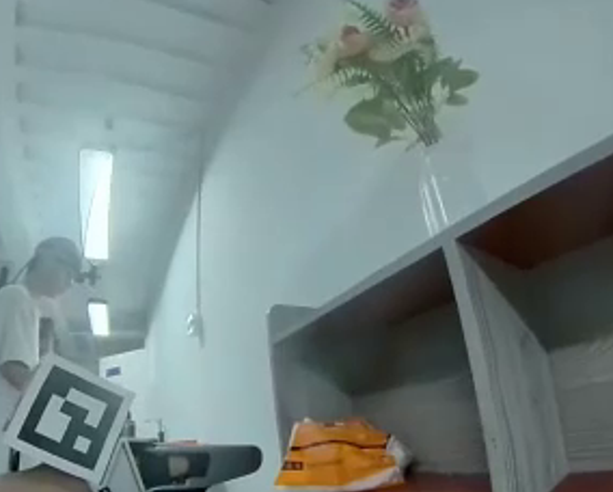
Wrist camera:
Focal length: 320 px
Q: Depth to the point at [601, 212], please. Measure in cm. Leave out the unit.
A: 19.7
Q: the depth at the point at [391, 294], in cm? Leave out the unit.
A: 32.4
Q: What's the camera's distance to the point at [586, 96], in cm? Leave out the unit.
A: 27.7
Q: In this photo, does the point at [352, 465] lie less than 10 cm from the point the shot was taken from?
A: no
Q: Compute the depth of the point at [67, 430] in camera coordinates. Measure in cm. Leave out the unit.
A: 16.2
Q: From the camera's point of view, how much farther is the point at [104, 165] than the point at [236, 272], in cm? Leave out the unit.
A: 72.6
